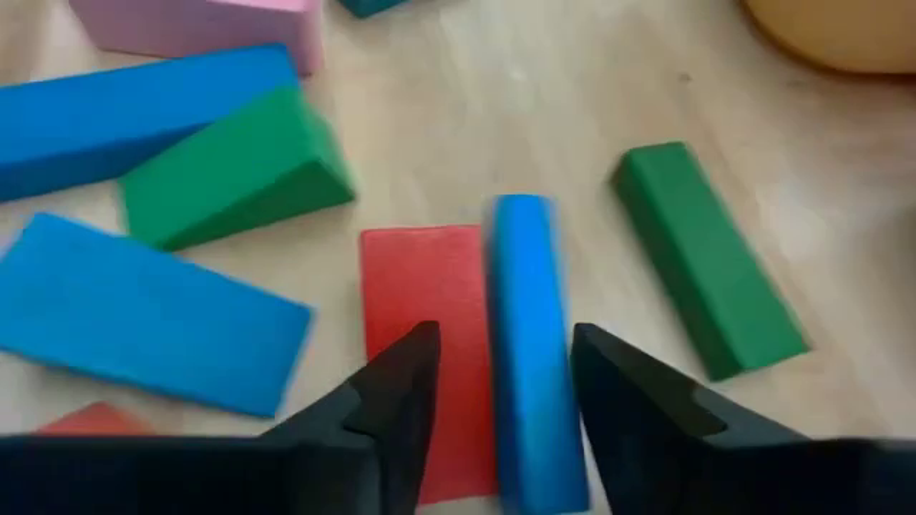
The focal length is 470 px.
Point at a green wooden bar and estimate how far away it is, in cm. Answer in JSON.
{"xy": [739, 322], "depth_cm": 11.5}
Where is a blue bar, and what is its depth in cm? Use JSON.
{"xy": [538, 437], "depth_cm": 8.8}
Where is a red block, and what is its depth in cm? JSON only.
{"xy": [424, 285], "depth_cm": 10.0}
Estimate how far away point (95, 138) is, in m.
0.110
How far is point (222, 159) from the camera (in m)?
0.111
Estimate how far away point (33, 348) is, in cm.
8.7
